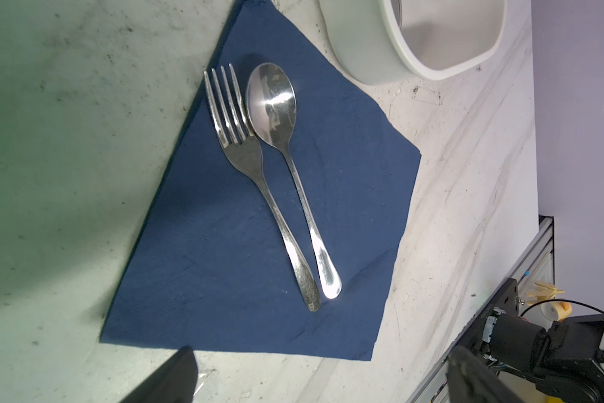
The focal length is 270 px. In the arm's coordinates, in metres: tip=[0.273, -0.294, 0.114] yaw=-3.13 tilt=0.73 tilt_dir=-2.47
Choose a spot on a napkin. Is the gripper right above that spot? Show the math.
Napkin: pixel (206, 265)
Where the gripper would land: (236, 291)
Error right in the picture ≈ -0.017 m
Error up in the picture ≈ 0.018 m
Picture right, in the arm's axes = (cos(yaw), sin(yaw)) = (cos(-3.13), sin(-3.13)) = (-1.000, -0.012)
Picture up, in the arm's axes = (-sin(yaw), cos(yaw)) = (0.012, -1.000)
Move = error right × picture right + error up × picture up = -0.017 × (-1.000, -0.012) + 0.018 × (0.012, -1.000) = (0.017, -0.018) m
Target = tip + move = (0.273, -0.294) + (0.017, -0.018) = (0.290, -0.312) m
Length of the move = √(0.017² + (-0.018)²) = 0.025 m
Lined up (within 0.02 m)? 0.025 ≥ 0.02, so no
